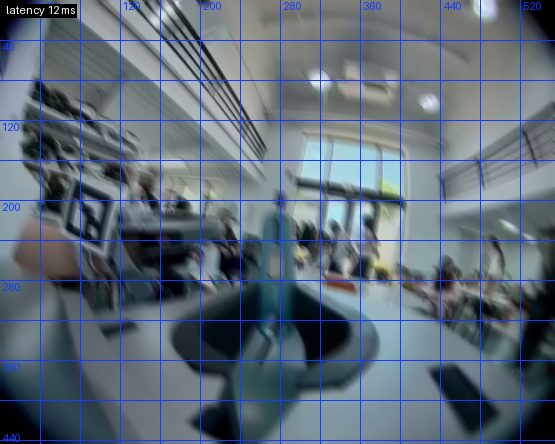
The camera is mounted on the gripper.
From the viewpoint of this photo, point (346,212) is 3.9 metres away.
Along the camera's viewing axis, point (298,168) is 4.1 metres out.
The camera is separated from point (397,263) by 3.3 metres.
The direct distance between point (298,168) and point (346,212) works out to 1.9 metres.
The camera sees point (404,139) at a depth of 3.1 metres.
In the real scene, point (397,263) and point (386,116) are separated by 4.6 metres, point to point.
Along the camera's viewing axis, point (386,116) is 3.1 metres out.
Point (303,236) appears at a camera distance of 3.7 metres.
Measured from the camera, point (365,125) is 3.3 metres away.
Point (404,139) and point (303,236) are 4.4 metres apart.
